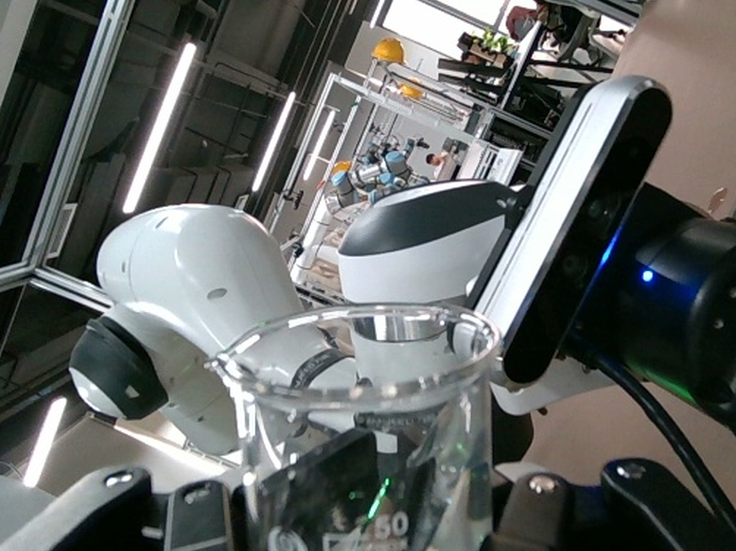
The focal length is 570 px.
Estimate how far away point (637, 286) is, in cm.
23.0
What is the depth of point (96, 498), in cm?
9.4
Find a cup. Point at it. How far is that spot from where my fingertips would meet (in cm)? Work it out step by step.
Where the fingertips would meet: pixel (392, 431), depth ≈ 16.4 cm
Cup: pixel (362, 402), depth ≈ 9.2 cm
Ahead = object depth − fingertip depth = 9.2 − 16.4 = -7.2 cm
Right of the fingertips ≈ 0.0 cm
Down from the fingertips ≈ -3.1 cm
Straight-line distance = √(ahead² + right² + down²) = √((-7.2)² + 0.0² + (-3.1)²) = 7.8 cm
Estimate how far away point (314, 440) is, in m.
0.09
